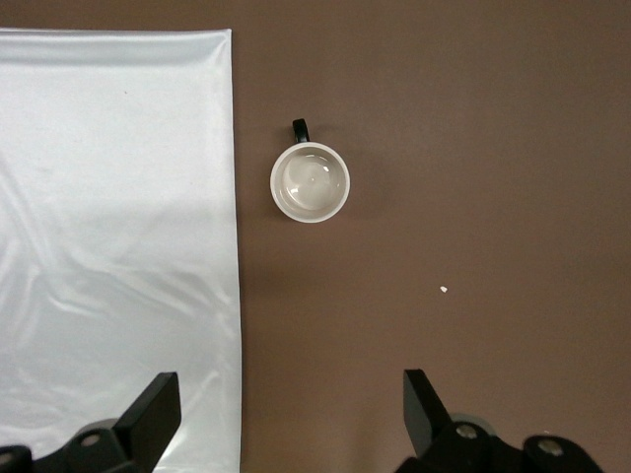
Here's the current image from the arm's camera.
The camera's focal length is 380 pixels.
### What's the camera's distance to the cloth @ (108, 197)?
0.555 m

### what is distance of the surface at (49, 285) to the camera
0.580 m

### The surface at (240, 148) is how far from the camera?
0.542 m

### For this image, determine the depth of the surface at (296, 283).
0.575 m

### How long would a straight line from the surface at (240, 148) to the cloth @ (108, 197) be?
0.207 m

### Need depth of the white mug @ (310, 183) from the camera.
0.544 m

